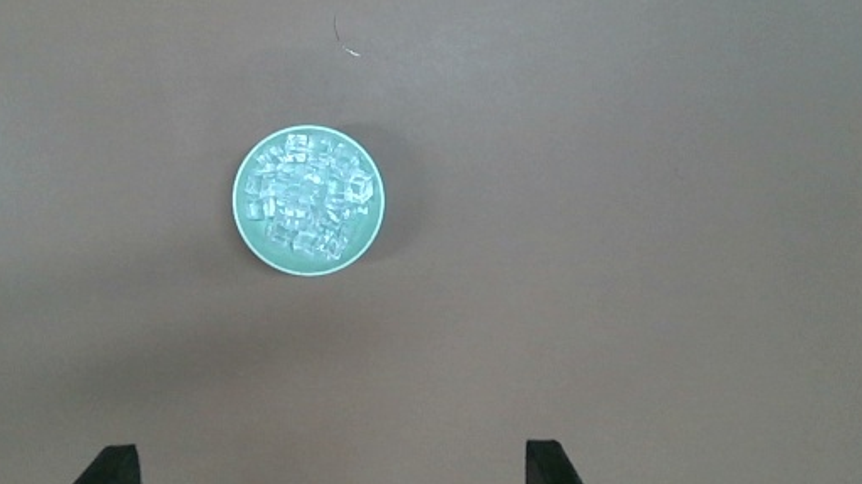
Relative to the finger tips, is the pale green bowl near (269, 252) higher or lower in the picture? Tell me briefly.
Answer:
In the picture, the pale green bowl near (269, 252) appears higher than the finger tips.
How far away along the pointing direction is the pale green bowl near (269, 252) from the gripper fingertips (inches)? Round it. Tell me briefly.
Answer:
The axial distance from the jaws to the pale green bowl near (269, 252) is 17 in.
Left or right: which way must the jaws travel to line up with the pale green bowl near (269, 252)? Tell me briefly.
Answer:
Compared with the jaws, the pale green bowl near (269, 252) is off to the left.
